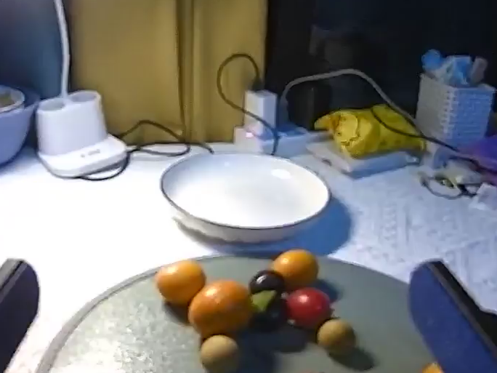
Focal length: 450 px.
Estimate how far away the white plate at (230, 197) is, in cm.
47.8
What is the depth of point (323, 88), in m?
0.632
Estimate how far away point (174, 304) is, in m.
0.321
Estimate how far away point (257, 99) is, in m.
0.618
